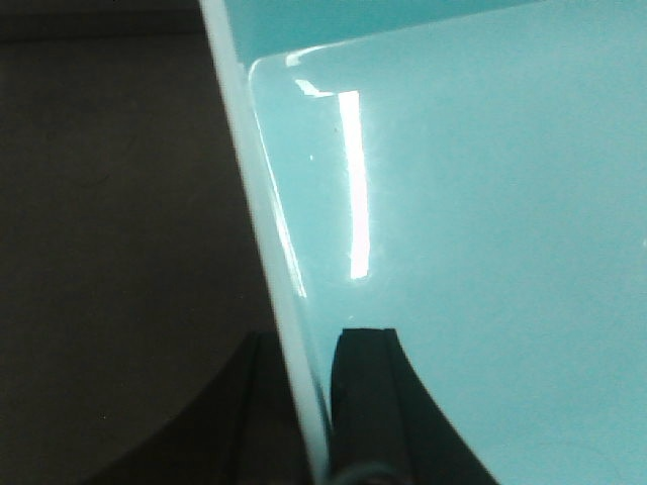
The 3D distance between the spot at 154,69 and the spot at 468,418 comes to 67 cm.
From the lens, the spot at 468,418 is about 19 cm away.
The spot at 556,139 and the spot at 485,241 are 6 cm apart.
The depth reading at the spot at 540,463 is 19 cm.
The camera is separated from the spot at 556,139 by 22 cm.
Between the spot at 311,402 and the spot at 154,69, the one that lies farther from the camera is the spot at 154,69.
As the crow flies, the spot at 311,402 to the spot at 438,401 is 12 cm.
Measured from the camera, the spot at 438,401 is 19 cm away.
